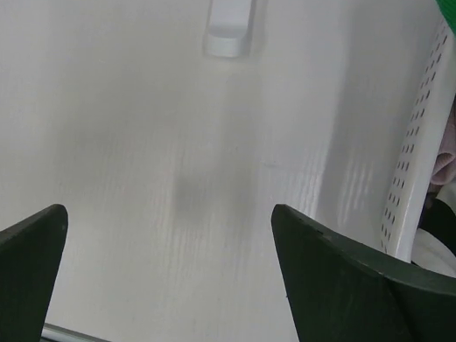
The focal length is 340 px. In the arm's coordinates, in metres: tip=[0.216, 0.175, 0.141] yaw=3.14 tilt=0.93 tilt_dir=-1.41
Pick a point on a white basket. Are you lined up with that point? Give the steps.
White basket: at (438, 82)
Going straight down, the gripper lands at: (205, 196)
Error right in the picture: about 0.127 m
Error up in the picture: about 0.063 m
Picture right, in the arm's axes = (cos(yaw), sin(yaw)) = (cos(3.14), sin(3.14)) = (-1.000, 0.002)
Picture up, in the arm's axes = (-sin(yaw), cos(yaw)) = (-0.002, -1.000)
Move = error right * picture right + error up * picture up = 0.127 * (-1.000, 0.002) + 0.063 * (-0.002, -1.000) = (-0.127, -0.063) m
Goal = tip + move = (0.216, 0.175) + (-0.127, -0.063) = (0.089, 0.112) m
Distance to move = sqrt((-0.127)^2 + (-0.063)^2) = 0.142 m
Lined up (within 0.02 m)? 0.142 >= 0.02, so no
